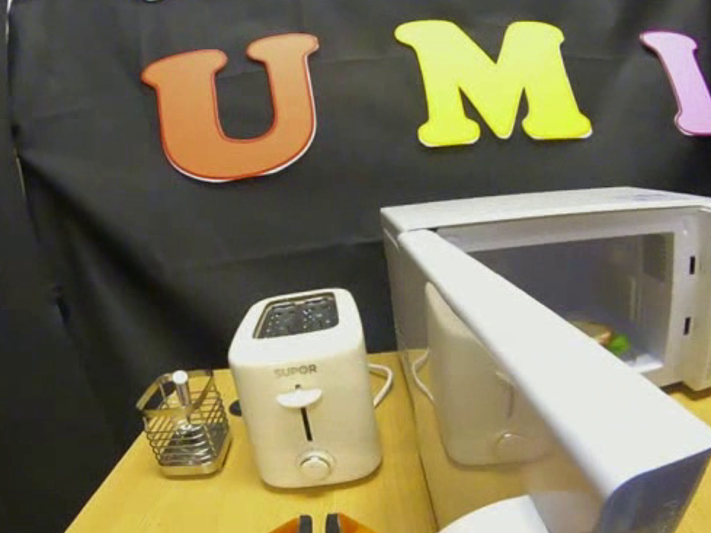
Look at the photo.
measured depth of the spot at pixel (x=21, y=462) - 533mm
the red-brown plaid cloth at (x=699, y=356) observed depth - not visible
distance camera to the spot at pixel (x=64, y=73) - 638mm
measured distance the spot at pixel (x=436, y=138) to the microwave door at (x=553, y=403) - 722mm
